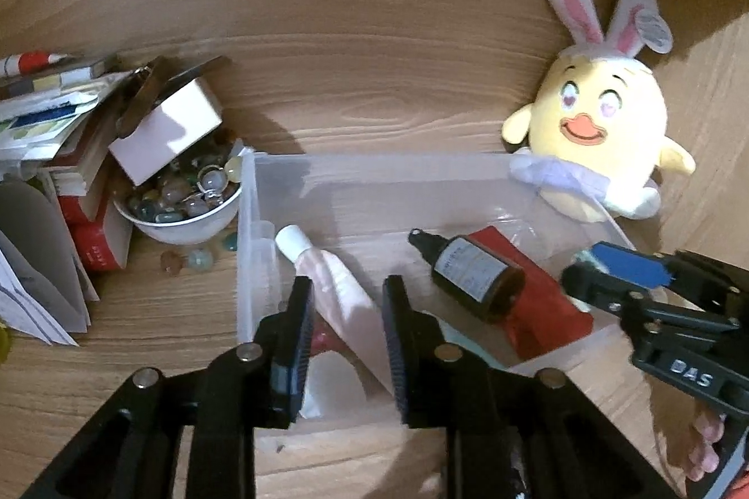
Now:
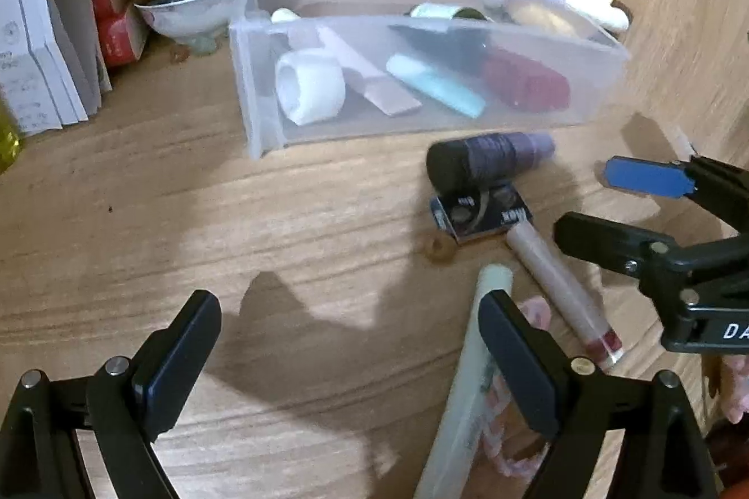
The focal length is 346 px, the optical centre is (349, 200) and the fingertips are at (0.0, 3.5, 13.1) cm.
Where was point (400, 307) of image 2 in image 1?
out of view
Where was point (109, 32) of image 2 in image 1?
[87, 242]
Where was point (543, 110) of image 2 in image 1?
[564, 344]
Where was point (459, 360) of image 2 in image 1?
out of view
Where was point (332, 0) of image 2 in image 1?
[346, 210]
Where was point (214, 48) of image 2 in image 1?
[210, 264]
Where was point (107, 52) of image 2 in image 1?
[88, 260]
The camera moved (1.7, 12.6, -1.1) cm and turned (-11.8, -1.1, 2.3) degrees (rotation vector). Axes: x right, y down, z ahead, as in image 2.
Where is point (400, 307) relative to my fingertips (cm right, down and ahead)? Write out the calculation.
Match in image 1: out of view, so can't triangulate
Depth by eye ≈ 13.6 cm
Right of the camera ≈ 2.1 cm
Down from the camera ≈ 4.4 cm
Offset = (right, down, depth) - fingertips = (2.1, 4.4, 13.6) - (0.0, 3.5, 13.1) = (2.1, 0.9, 0.5) cm
Between the fingers? maybe
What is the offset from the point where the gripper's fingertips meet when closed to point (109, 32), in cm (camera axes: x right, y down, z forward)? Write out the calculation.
Match in image 1: (87, 242)
Lens distortion: too large to triangulate
Depth by eye ≈ 19.5 cm
Right of the camera ≈ -18.5 cm
Down from the camera ≈ -12.8 cm
Offset = (right, down, depth) - fingertips = (-18.5, -12.8, 19.5) - (0.0, 3.5, 13.1) = (-18.5, -16.3, 6.4) cm
Between the fingers? no
